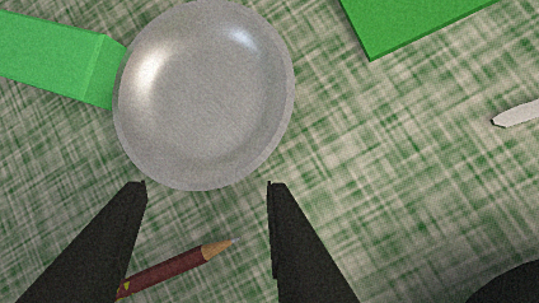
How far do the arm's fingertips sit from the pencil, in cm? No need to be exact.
~5 centimetres

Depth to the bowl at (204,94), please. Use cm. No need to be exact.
~16 centimetres

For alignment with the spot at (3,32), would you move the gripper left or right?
Left

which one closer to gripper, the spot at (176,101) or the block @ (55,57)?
The spot at (176,101)

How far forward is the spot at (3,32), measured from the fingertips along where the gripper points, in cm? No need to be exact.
~7 centimetres

